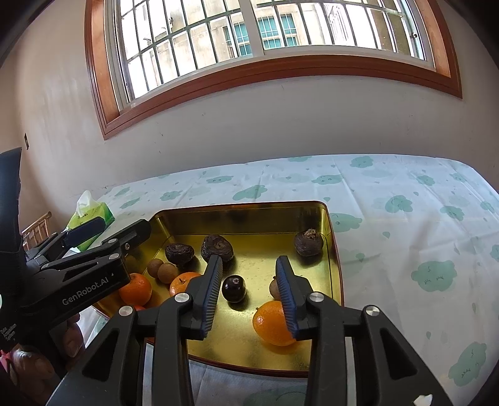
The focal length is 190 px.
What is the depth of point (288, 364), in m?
0.115
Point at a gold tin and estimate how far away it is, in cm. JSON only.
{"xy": [260, 231], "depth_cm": 25.2}
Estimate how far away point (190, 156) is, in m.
0.670
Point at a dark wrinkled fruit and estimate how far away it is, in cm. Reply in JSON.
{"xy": [215, 244], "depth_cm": 21.9}
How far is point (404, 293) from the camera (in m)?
0.131
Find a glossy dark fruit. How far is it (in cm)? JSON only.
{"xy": [234, 285], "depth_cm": 17.3}
